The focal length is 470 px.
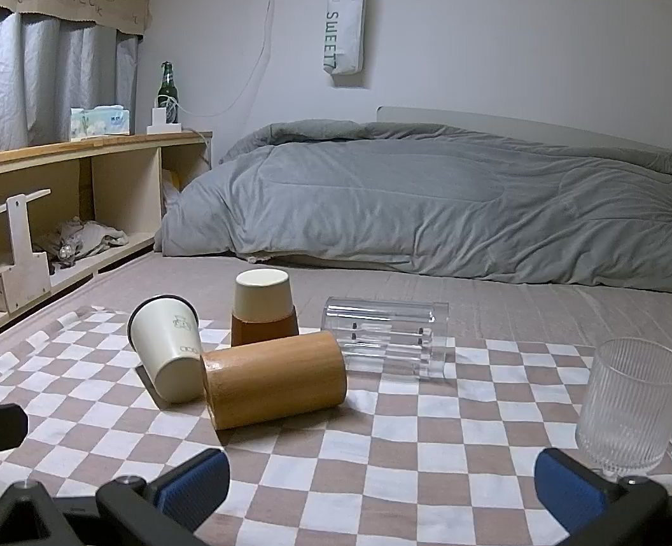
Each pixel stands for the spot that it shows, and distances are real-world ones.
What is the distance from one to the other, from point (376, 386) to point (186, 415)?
0.19 meters

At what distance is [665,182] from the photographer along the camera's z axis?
1193 mm

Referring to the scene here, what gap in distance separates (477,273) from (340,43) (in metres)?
0.81

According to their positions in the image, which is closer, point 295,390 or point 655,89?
point 295,390

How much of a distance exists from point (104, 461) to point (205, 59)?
149.1cm

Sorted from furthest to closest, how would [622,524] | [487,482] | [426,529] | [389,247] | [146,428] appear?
[389,247]
[146,428]
[487,482]
[426,529]
[622,524]

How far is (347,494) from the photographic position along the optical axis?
0.32 metres

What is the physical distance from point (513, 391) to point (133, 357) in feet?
1.43

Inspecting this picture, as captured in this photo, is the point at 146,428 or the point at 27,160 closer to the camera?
the point at 146,428

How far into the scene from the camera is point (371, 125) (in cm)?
138.7

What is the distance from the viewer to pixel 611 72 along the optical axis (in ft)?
4.19

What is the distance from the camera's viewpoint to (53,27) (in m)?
1.07

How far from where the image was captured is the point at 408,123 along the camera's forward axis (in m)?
1.43

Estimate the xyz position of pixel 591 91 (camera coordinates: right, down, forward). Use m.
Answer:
(0.807, -0.625, 1.312)

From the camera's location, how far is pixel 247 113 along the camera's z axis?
152.9 cm

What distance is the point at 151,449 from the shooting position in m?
0.36

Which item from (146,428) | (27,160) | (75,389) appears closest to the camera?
(146,428)

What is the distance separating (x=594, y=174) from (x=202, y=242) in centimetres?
109.5

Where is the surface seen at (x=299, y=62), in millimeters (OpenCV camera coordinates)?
(-132, -695, 1457)

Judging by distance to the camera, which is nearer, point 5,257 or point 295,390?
point 295,390

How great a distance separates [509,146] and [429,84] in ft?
1.06

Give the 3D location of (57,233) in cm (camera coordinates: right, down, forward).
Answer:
(-70.9, -12.1, 105.7)

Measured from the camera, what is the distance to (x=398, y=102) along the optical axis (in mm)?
1443
